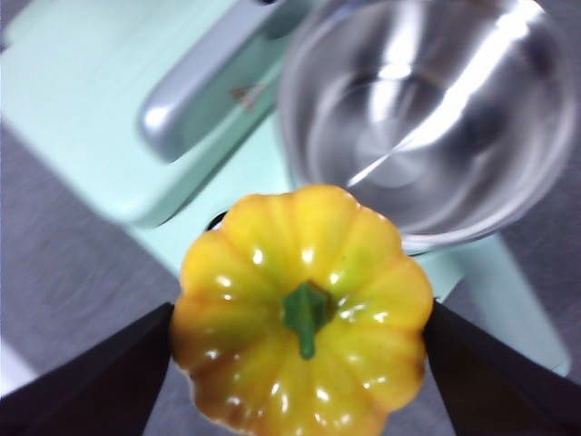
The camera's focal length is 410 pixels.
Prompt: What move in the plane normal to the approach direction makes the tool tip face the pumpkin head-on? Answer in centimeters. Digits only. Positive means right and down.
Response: [+0.0, -2.1]

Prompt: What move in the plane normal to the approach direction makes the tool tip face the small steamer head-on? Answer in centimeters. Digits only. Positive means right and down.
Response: [+8.9, -3.9]

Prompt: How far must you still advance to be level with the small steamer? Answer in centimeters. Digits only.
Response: 18.7

